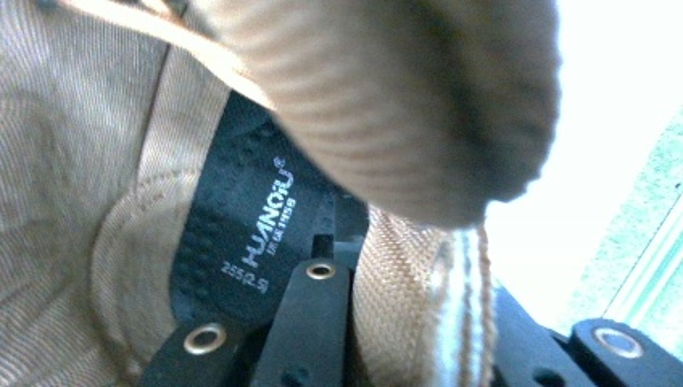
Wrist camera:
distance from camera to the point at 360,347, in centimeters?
Depth: 6.3 centimeters.
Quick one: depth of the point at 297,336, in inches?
Estimated at 2.3 inches.
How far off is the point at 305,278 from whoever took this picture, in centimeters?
7.5 centimeters.
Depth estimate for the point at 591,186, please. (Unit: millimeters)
190 millimeters from the camera.
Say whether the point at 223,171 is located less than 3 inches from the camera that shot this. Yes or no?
no
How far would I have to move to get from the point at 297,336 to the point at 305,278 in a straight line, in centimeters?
~1.8 centimeters
